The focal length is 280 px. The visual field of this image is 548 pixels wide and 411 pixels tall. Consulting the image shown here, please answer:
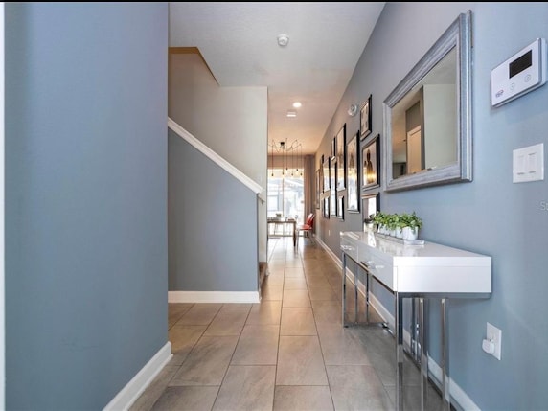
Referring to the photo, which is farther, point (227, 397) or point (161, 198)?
point (161, 198)

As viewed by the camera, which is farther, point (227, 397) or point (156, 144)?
point (156, 144)

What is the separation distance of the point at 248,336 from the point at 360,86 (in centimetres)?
290

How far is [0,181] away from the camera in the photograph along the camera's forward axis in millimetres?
816

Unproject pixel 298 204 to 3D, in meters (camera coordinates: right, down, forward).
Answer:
(0.93, -0.03, 10.51)

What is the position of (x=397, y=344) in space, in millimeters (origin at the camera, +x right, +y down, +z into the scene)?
(545, 614, 1226)

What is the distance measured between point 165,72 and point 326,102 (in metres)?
3.45

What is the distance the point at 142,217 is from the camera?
63.1 inches

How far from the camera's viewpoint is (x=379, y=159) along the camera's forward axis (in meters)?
2.56

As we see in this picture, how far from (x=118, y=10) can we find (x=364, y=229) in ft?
8.45

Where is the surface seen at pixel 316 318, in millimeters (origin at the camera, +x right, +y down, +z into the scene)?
(387, 1016, 2518)

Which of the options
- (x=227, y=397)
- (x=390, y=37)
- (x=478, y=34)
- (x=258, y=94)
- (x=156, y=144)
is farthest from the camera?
(x=258, y=94)

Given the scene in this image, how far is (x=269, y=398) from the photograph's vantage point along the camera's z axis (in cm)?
147

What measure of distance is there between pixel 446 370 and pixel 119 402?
59.8 inches

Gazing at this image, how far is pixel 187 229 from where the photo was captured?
306 cm

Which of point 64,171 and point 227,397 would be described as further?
point 227,397

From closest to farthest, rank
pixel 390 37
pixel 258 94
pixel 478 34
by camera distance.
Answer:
1. pixel 478 34
2. pixel 390 37
3. pixel 258 94

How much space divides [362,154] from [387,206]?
3.15 feet

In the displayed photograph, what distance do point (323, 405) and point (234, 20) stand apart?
3.01 meters

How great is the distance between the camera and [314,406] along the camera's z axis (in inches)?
54.8

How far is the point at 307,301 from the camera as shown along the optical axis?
118 inches

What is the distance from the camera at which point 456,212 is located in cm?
141

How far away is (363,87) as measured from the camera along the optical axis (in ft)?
10.3
